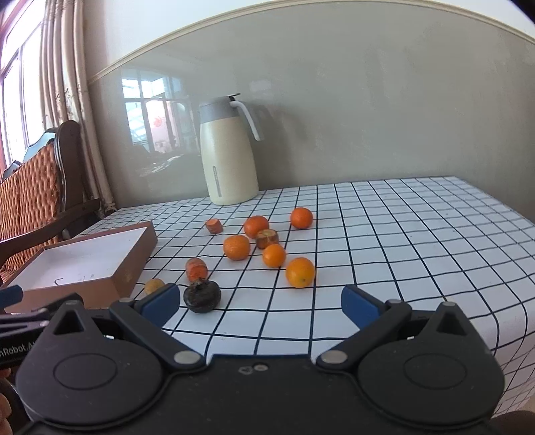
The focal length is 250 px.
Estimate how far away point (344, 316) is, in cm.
21.9
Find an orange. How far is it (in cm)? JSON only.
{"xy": [300, 269], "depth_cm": 27.0}
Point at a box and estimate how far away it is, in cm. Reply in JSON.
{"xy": [101, 266], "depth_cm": 40.2}
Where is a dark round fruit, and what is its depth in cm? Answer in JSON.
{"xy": [203, 295], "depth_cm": 25.8}
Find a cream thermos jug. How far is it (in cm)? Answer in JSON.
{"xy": [225, 147], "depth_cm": 57.2}
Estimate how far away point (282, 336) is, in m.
0.213
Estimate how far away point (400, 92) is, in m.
0.537
